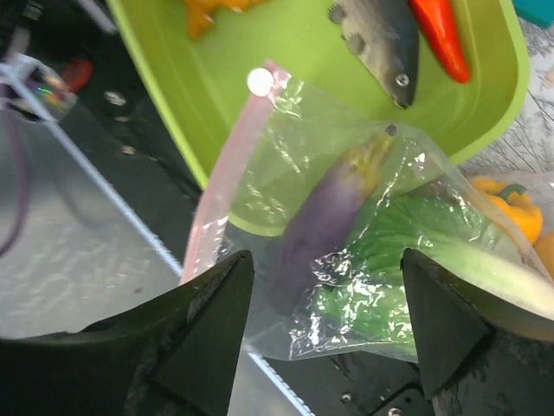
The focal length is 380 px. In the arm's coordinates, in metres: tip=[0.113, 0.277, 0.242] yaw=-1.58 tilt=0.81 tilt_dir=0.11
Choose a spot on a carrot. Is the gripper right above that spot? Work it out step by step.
Carrot: at (441, 23)
Spot straight below the gripper: (347, 231)
Gap right in the image: about 0.073 m
Gap up in the image: about 0.170 m
Image right, in the arm's axes = (cos(yaw), sin(yaw)) = (cos(-1.58), sin(-1.58)) = (-0.009, -1.000)
Image up, in the arm's axes = (-sin(yaw), cos(yaw)) = (1.000, -0.009)
Move = gap right * image right + gap up * image up = 0.073 * (-0.009, -1.000) + 0.170 * (1.000, -0.009) = (0.169, -0.075) m
Target = tip + move = (0.113, 0.277) + (0.169, -0.075) = (0.282, 0.202) m
Distance to move = sqrt(0.169^2 + (-0.075)^2) = 0.185 m
Lined up (within 0.02 m)? 0.185 >= 0.02, so no
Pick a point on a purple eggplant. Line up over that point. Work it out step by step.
Purple eggplant: at (316, 233)
Spot straight below the gripper: (347, 231)
Gap right in the image: about -0.020 m
Gap up in the image: about -0.001 m
Image right, in the arm's axes = (cos(yaw), sin(yaw)) = (cos(-1.58), sin(-1.58)) = (-0.009, -1.000)
Image up, in the arm's axes = (-sin(yaw), cos(yaw)) = (1.000, -0.009)
Move = gap right * image right + gap up * image up = -0.020 * (-0.009, -1.000) + (-0.001) * (1.000, -0.009) = (-0.001, 0.020) m
Target = tip + move = (0.113, 0.277) + (-0.001, 0.020) = (0.112, 0.297) m
Distance to move = sqrt((-0.001)^2 + 0.020^2) = 0.02002 m
Already lined up (within 0.02 m)? 0.02002 >= 0.02, so no
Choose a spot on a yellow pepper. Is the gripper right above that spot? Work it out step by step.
Yellow pepper: at (507, 195)
Spot straight below the gripper: (347, 231)
Gap right in the image: about 0.125 m
Gap up in the image: about 0.020 m
Image right, in the arm's axes = (cos(yaw), sin(yaw)) = (cos(-1.58), sin(-1.58)) = (-0.009, -1.000)
Image up, in the arm's axes = (-sin(yaw), cos(yaw)) = (1.000, -0.009)
Move = gap right * image right + gap up * image up = 0.125 * (-0.009, -1.000) + 0.020 * (1.000, -0.009) = (0.019, -0.125) m
Target = tip + move = (0.113, 0.277) + (0.019, -0.125) = (0.132, 0.152) m
Distance to move = sqrt(0.019^2 + (-0.125)^2) = 0.126 m
Lined up (within 0.02 m)? 0.126 >= 0.02, so no
